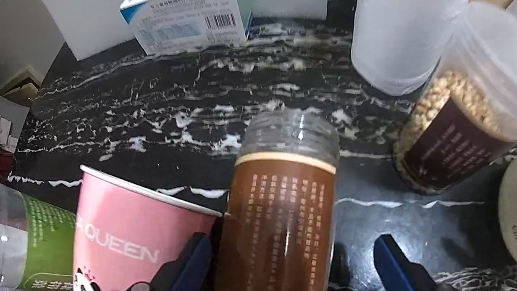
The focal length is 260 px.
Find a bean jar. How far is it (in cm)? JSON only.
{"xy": [460, 131], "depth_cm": 9.8}
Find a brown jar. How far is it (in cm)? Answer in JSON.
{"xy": [279, 245], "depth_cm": 10.4}
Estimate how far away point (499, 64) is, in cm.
6.4
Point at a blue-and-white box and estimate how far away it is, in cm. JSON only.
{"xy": [188, 9], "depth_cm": 18.7}
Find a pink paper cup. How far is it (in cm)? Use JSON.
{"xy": [134, 245], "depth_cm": 9.1}
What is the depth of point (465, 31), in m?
0.07
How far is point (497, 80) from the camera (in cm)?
6.9
